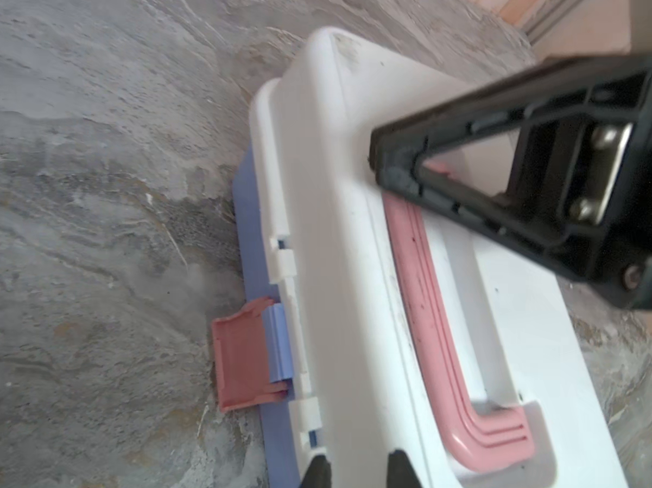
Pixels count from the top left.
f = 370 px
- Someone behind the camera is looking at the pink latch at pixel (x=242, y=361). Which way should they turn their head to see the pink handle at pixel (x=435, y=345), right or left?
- right
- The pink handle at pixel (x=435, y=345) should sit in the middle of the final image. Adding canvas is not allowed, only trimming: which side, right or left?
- left
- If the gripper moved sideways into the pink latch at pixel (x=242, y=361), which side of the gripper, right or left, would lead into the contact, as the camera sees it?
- left
